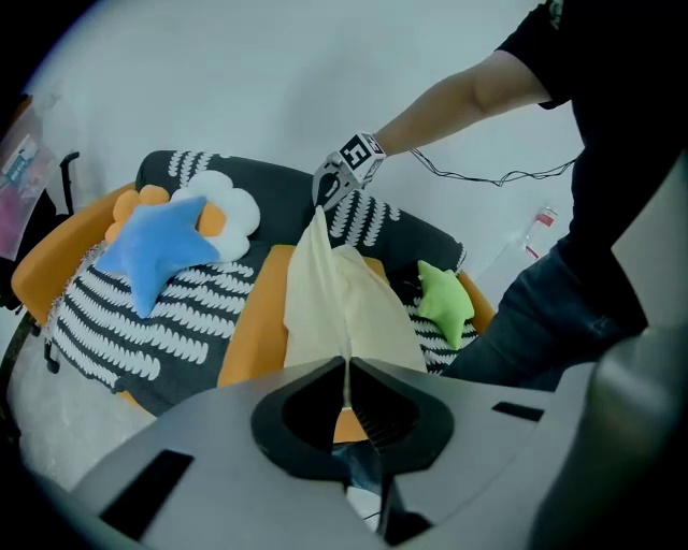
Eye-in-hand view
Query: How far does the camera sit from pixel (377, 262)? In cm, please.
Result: 60.5 cm.
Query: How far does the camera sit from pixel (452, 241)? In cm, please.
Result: 70.1 cm.
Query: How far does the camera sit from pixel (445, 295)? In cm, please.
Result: 55.9 cm.
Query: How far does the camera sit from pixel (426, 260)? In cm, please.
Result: 69.8 cm.
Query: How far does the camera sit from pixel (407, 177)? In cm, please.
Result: 56.0 cm.
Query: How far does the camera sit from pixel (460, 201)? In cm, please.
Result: 62.9 cm.
